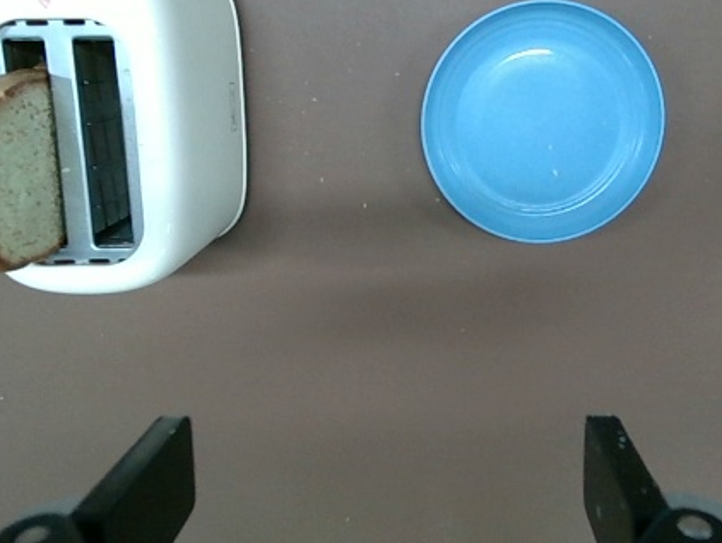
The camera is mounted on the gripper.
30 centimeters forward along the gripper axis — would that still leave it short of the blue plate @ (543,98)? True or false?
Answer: True
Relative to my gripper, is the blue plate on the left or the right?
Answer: Right
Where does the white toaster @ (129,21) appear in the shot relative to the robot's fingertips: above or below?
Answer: Above
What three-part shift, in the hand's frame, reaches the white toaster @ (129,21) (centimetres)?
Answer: Left 16.8 centimeters; up 13.4 centimeters; forward 23.3 centimeters
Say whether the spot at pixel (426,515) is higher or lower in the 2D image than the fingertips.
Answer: Lower
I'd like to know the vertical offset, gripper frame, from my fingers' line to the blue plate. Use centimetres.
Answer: Up 9.4 centimeters
